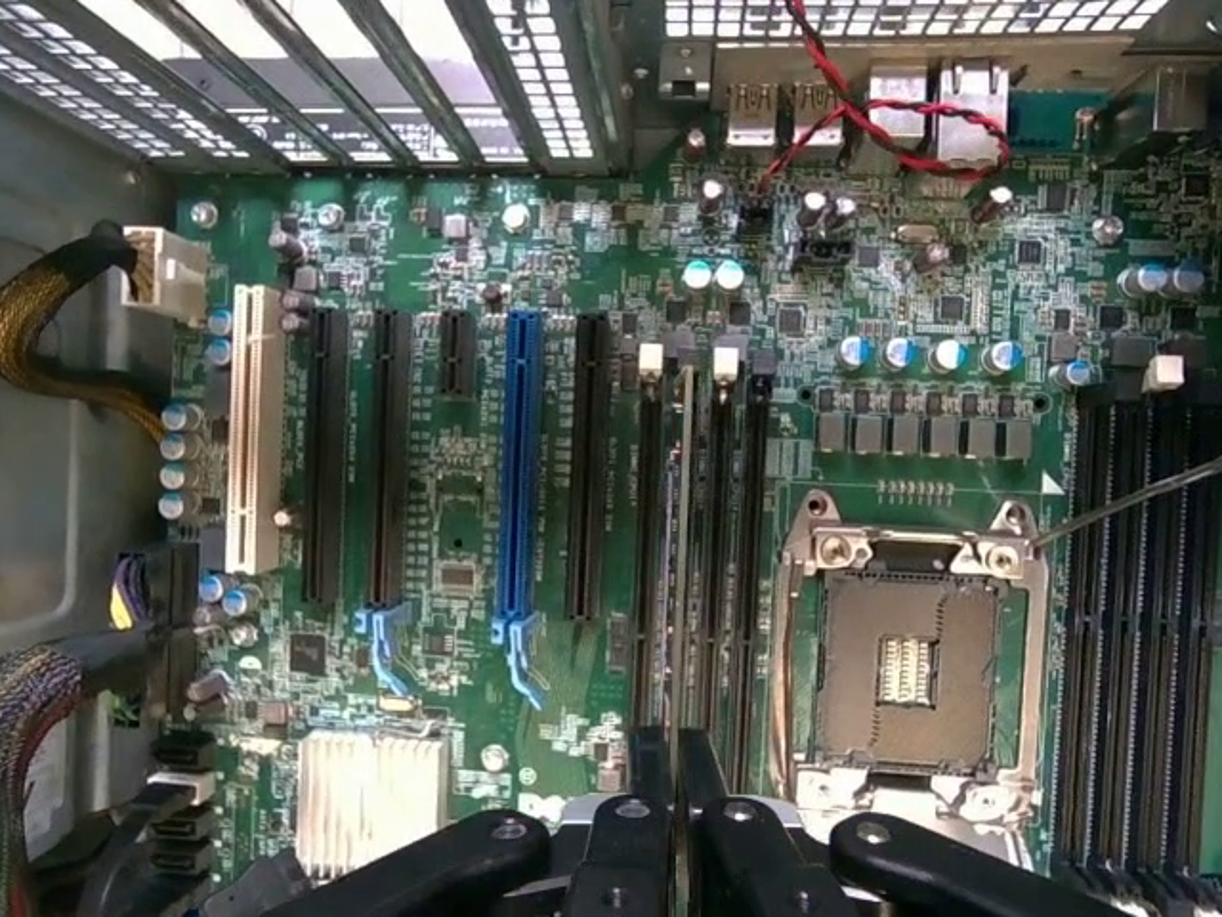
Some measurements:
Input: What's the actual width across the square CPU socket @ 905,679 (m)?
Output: 0.048 meters
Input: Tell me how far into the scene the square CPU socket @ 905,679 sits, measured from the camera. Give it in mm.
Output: 219 millimeters
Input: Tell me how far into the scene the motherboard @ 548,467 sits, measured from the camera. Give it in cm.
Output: 22.9 centimeters
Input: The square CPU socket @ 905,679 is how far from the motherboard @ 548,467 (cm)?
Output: 12.3 centimeters
